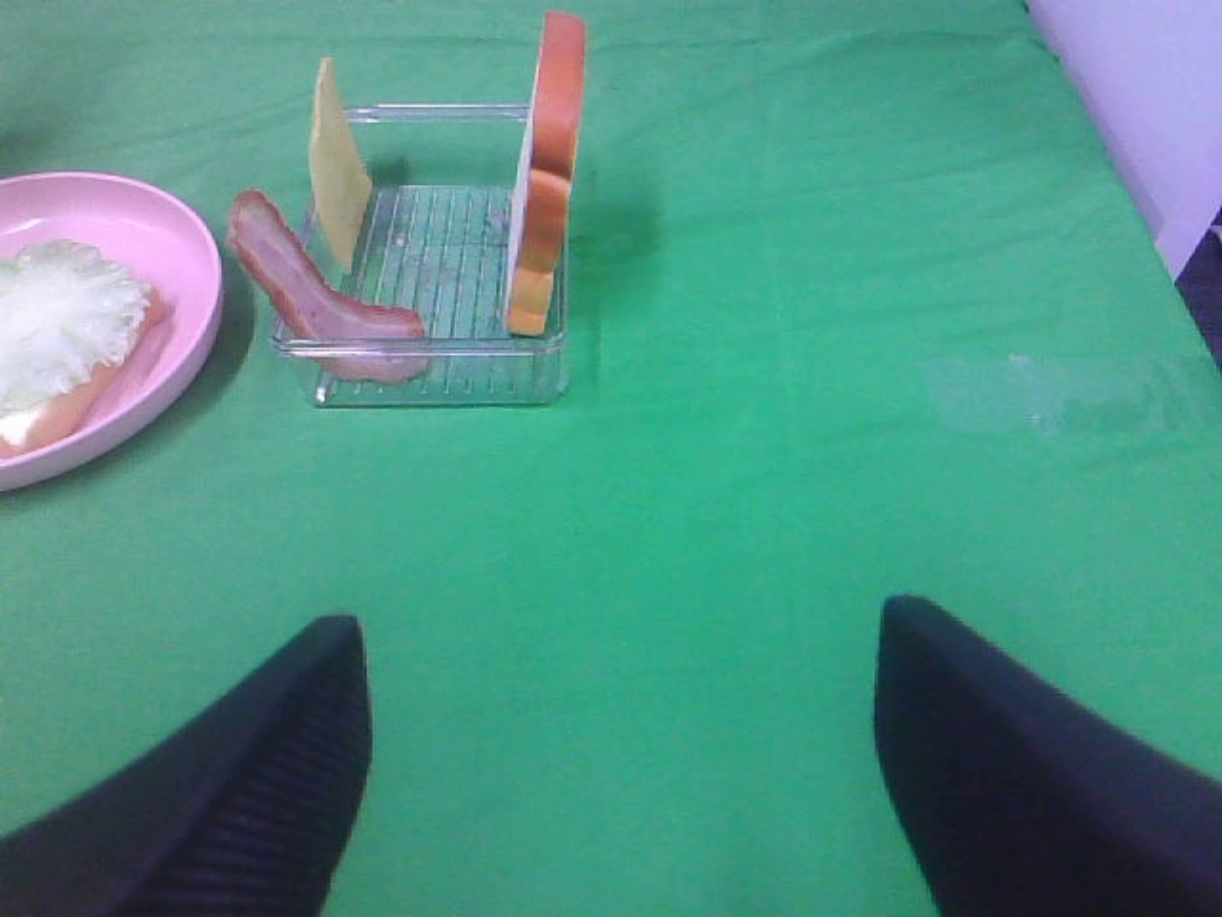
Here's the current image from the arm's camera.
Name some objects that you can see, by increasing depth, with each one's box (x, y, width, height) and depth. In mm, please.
1. orange foam strip: [508, 11, 78, 323], 409 mm
2. white shredded food: [0, 241, 151, 172], 466 mm
3. pink plate: [0, 172, 221, 317], 528 mm

